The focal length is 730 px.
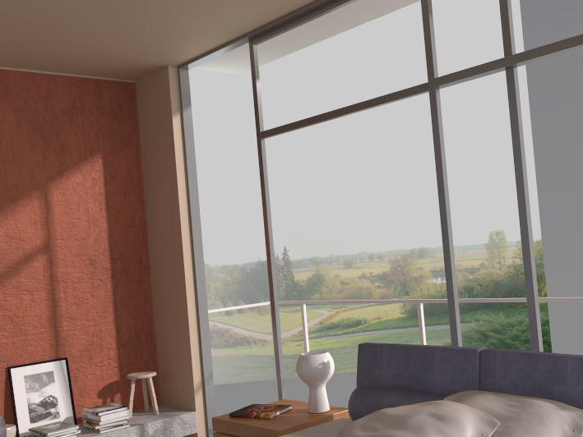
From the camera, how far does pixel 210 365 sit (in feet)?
20.2

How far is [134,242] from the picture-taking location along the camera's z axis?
6.49 metres

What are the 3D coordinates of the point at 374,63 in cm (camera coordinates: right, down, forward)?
(266, -496, 2330)

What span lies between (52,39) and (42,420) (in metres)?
2.88

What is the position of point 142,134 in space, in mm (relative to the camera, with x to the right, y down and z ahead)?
(-1311, -745, 6575)

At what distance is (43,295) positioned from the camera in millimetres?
5952

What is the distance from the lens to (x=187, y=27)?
17.2 ft

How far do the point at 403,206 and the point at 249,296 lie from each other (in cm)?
564

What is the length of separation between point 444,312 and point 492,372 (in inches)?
789

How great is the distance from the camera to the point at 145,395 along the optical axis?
6.24 metres

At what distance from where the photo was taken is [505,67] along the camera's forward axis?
149 inches

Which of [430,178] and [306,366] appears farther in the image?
[430,178]

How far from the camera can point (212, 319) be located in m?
23.0

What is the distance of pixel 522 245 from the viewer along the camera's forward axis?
3.75m

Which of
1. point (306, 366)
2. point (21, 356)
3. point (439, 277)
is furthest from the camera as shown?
point (439, 277)

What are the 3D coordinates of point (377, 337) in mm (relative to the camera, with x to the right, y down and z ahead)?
(2706, 3758, 22864)

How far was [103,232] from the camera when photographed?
632 centimetres

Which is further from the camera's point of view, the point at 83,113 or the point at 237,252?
the point at 237,252

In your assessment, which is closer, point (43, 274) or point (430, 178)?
point (43, 274)

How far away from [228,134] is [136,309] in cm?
1716

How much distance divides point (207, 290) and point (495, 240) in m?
9.27

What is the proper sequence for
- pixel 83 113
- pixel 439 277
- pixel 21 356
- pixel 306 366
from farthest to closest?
pixel 439 277
pixel 83 113
pixel 21 356
pixel 306 366

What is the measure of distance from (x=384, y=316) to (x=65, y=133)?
58.4 ft
